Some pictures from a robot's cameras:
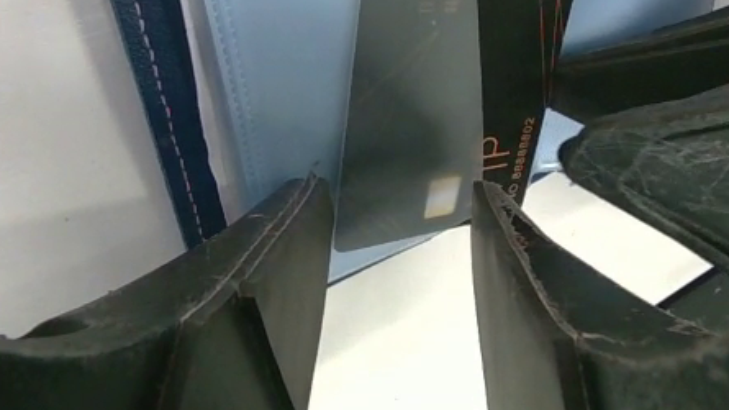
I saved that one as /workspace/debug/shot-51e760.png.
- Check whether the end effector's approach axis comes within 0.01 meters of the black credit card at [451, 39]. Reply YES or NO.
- NO
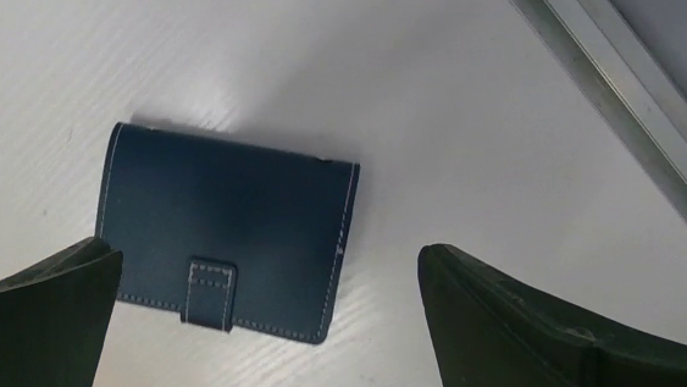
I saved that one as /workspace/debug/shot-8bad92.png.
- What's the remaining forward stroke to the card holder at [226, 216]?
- 0.048 meters
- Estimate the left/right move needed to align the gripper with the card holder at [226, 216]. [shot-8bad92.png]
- 0.018 meters to the left
